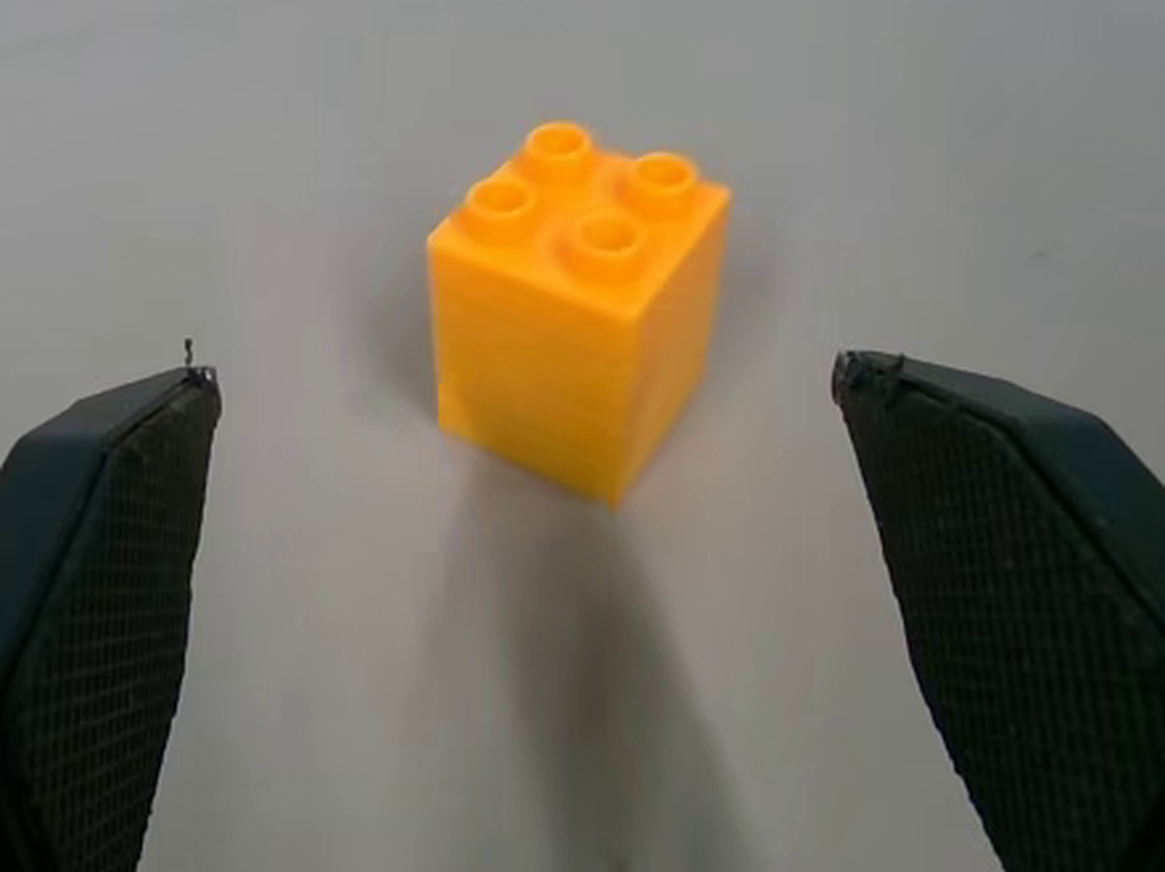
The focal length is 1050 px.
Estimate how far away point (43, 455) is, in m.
0.074
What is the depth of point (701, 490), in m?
0.156
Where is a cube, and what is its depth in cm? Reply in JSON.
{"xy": [577, 310], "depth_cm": 13.9}
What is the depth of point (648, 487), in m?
0.157
